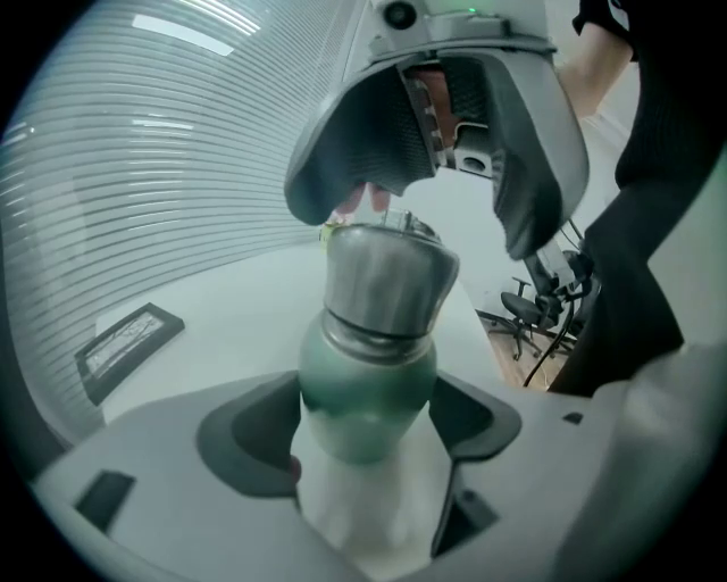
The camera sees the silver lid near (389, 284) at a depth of forty-five millimetres.
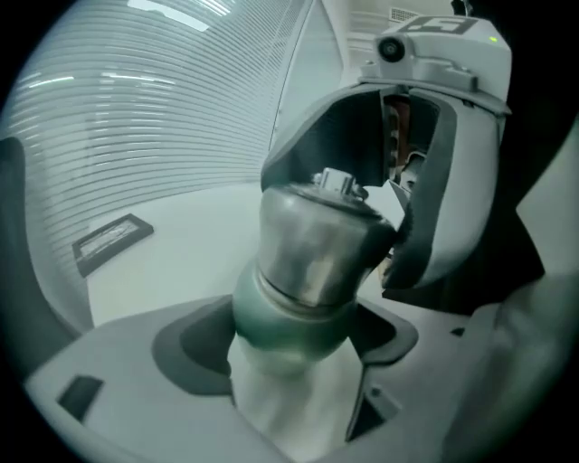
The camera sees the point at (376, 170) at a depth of one hundred one millimetres.
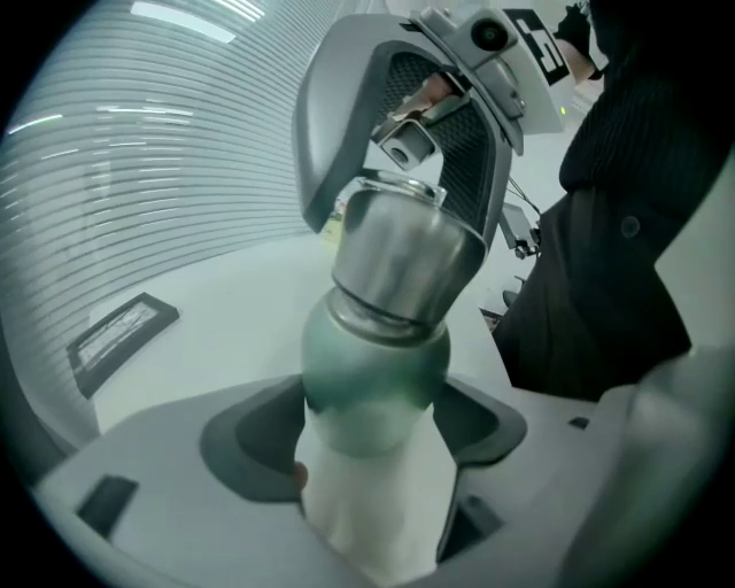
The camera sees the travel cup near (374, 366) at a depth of fifty-two millimetres.
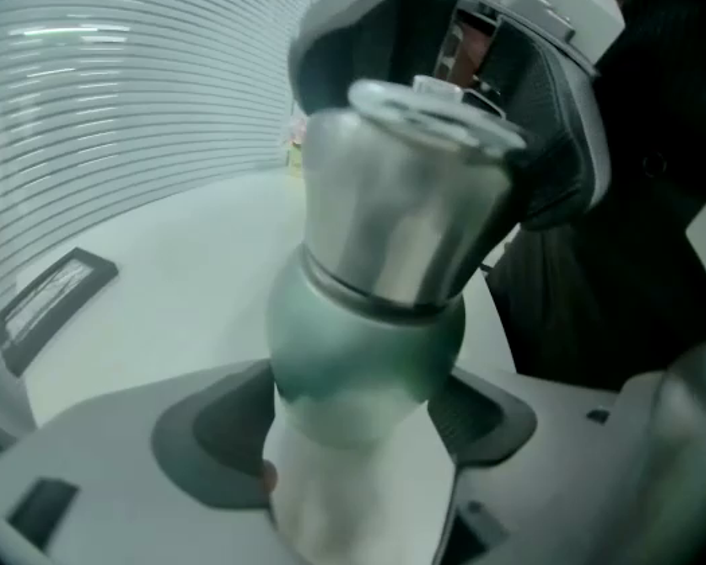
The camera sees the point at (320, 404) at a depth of sixty-six millimetres.
